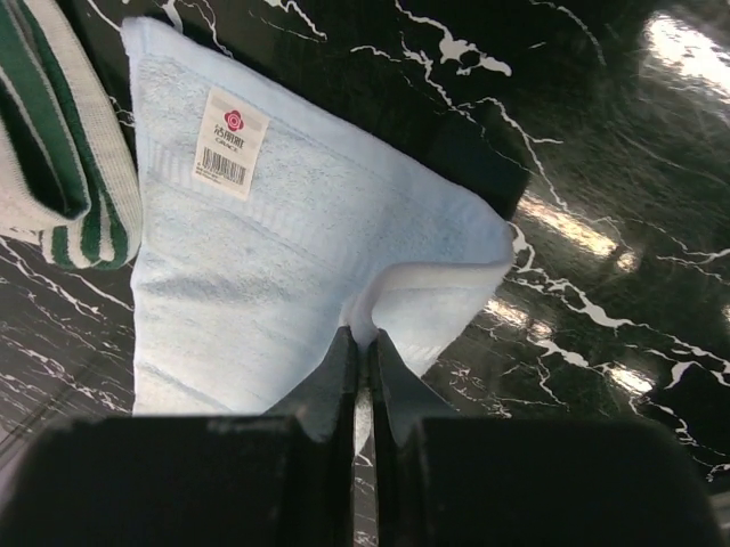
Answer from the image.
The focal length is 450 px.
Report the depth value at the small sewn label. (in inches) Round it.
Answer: 8in
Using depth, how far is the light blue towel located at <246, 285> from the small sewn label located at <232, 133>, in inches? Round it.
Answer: 4in
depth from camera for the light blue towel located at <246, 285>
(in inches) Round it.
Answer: 11in
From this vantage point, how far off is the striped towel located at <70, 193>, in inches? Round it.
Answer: 9in
